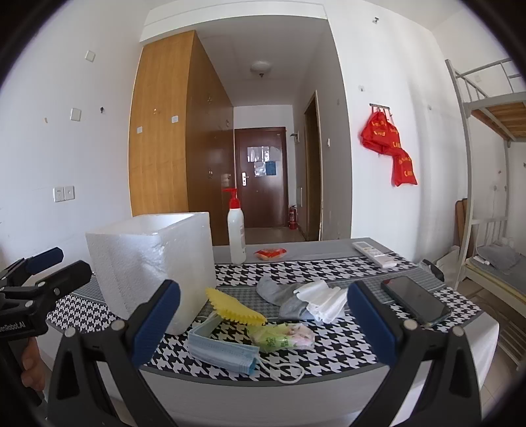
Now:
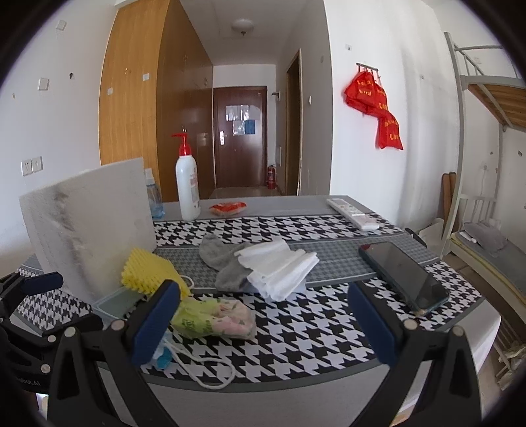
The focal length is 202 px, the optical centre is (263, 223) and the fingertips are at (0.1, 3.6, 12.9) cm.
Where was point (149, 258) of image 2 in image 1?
[223, 295]
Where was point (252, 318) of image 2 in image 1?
[313, 334]
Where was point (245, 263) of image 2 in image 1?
[302, 298]
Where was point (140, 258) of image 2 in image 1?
[217, 295]
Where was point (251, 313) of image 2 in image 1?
[312, 331]
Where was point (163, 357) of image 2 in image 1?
[251, 365]
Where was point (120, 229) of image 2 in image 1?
[196, 272]
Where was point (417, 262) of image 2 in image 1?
[427, 290]
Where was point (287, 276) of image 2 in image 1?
[332, 306]
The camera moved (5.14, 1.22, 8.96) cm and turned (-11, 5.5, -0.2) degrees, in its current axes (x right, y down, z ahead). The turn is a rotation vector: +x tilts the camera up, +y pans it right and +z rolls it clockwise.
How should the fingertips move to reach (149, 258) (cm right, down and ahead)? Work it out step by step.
Match in image 1: (223, 295)
Lens distortion: too large to triangulate
Estimated depth ~ 22.2 cm
Right of the camera ~ -14.2 cm
Down from the camera ~ 4.3 cm
From the fingertips = (right, down, depth) - fingertips = (-14.2, 4.3, 22.2) - (0.1, 3.6, 12.9) = (-14.3, 0.7, 9.3) cm
Between the fingers? no
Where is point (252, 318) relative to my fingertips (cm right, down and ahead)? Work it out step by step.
Match in image 1: (313, 334)
Lens distortion: too large to triangulate
Estimated depth ~ 17.2 cm
Right of the camera ~ -1.0 cm
Down from the camera ~ 8.8 cm
From the fingertips = (right, down, depth) - fingertips = (-1.0, 8.8, 17.2) - (0.1, 3.6, 12.9) = (-1.1, 5.2, 4.3) cm
Between the fingers? no
